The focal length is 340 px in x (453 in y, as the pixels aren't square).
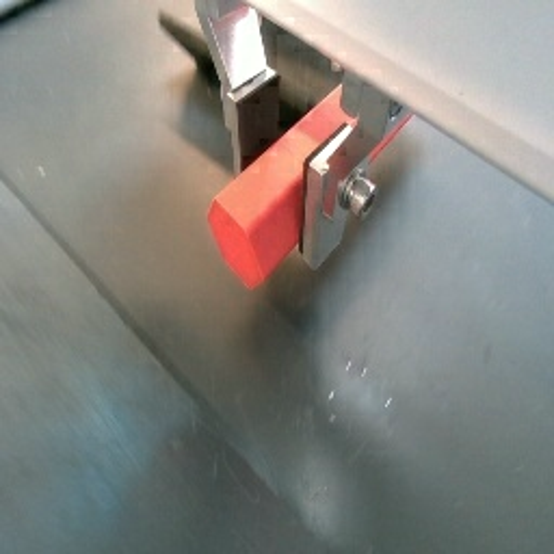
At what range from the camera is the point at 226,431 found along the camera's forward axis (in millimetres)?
141

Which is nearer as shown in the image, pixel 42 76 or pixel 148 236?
pixel 148 236

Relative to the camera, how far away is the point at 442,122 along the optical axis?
68 millimetres

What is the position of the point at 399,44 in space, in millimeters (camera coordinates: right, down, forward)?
(26, -35, 68)

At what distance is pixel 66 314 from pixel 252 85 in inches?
4.06

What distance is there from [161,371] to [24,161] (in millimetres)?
163

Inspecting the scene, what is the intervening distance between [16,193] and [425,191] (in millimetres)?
247

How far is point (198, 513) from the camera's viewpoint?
10.2 cm

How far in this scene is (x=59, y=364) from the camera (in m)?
0.118

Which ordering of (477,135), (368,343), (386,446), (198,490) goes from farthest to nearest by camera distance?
(368,343) > (386,446) > (198,490) > (477,135)

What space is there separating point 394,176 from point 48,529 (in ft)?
0.657

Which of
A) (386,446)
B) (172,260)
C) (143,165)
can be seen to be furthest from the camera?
(143,165)

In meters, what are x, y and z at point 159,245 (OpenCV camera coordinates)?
(-0.061, -0.013, 0.185)

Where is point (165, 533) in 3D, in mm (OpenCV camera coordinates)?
(-29, 54, 93)

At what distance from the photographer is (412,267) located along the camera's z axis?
175mm

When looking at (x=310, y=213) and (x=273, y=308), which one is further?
(x=273, y=308)

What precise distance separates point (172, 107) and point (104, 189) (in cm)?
6.8

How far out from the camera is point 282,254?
136mm

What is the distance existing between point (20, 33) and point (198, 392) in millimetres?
303

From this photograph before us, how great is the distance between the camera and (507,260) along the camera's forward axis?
175 mm

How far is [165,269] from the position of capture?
6.99 inches

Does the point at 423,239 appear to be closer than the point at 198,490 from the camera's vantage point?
No

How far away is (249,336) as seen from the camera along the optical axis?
0.524 ft
